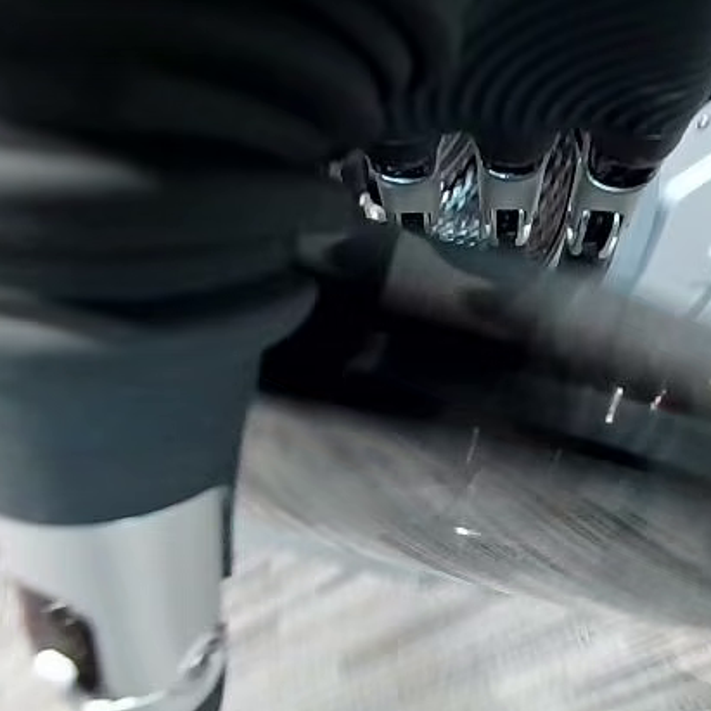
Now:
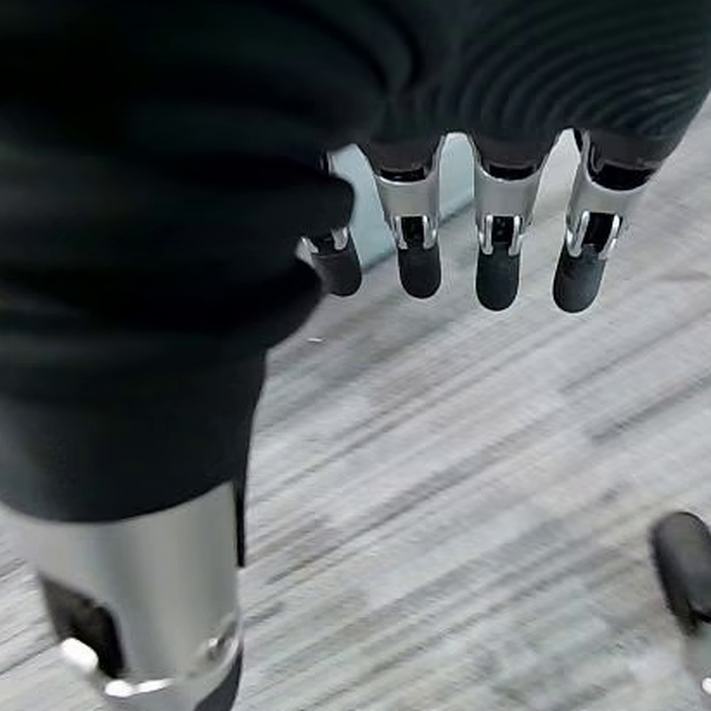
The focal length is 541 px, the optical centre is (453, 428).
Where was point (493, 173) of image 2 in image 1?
on the gripper
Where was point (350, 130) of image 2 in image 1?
on the gripper
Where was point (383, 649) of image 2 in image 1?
out of view
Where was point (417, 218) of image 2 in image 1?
on the gripper
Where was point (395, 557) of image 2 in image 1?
out of view
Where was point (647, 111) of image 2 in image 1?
on the gripper
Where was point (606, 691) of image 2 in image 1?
out of view
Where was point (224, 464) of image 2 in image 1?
on the gripper
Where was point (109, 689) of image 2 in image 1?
on the gripper
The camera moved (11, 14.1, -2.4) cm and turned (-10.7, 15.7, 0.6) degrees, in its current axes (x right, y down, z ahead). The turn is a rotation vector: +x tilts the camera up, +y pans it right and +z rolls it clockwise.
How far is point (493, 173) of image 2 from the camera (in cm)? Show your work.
Match in image 1: it moves with the camera, so can't triangulate
Depth by eye ≈ 14.4 cm
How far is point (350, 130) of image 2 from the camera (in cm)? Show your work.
Match in image 1: it moves with the camera, so can't triangulate
Depth by eye ≈ 6.0 cm
